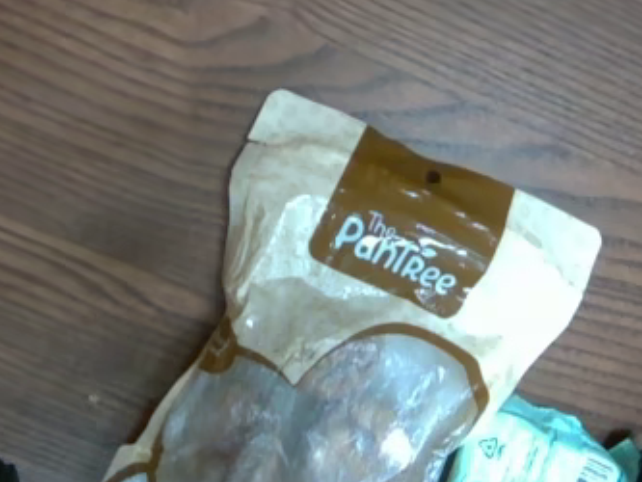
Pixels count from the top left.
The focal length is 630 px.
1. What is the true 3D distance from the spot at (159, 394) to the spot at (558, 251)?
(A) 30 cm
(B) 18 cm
B
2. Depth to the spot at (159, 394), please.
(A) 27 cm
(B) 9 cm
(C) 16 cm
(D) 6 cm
A
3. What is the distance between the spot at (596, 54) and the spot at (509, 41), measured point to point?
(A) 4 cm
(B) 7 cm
A
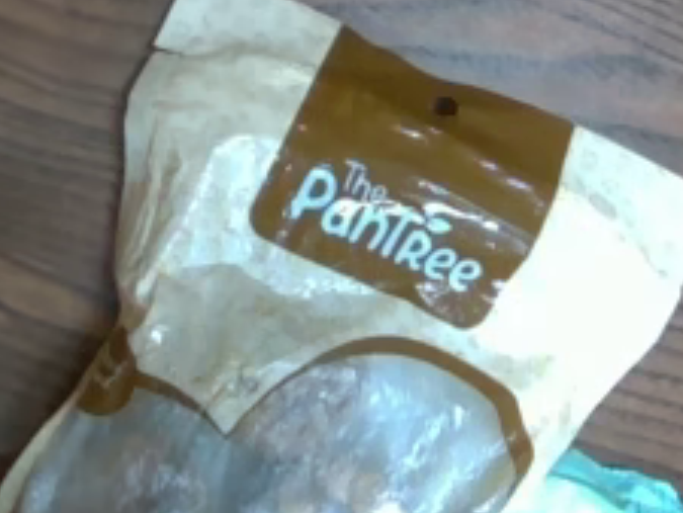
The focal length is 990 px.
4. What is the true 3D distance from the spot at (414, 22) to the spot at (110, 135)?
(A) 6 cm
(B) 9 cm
B
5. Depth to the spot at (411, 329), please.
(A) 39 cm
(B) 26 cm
B
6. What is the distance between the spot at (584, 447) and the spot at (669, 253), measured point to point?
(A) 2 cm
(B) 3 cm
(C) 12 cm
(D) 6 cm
D
